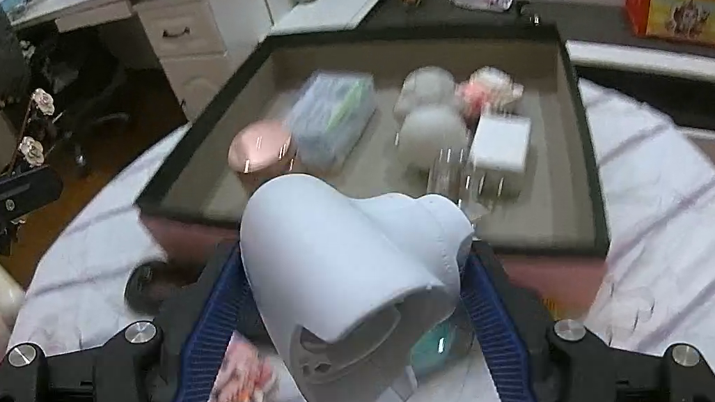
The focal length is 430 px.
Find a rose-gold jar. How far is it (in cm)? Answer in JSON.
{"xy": [264, 152], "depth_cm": 27.4}
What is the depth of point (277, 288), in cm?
8.6
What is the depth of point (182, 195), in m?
0.30
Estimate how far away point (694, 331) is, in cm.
16.3
